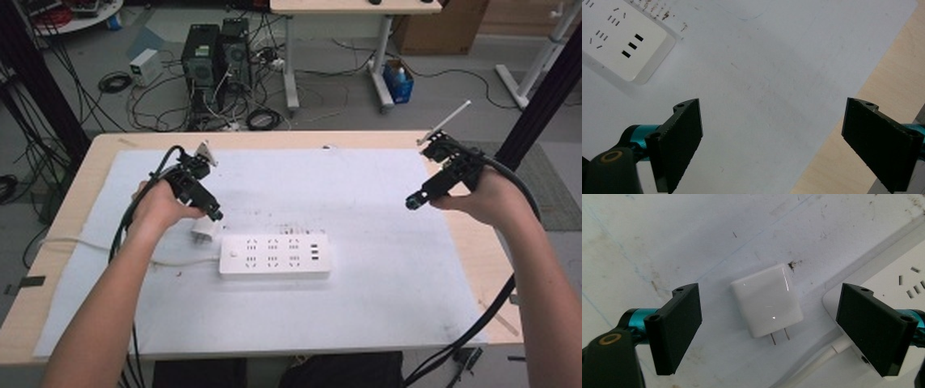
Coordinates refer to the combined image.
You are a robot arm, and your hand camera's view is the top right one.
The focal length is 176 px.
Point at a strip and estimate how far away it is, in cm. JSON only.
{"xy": [620, 38], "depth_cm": 23.1}
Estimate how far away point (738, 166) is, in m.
0.255
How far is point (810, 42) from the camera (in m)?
0.267
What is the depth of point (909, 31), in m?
0.274
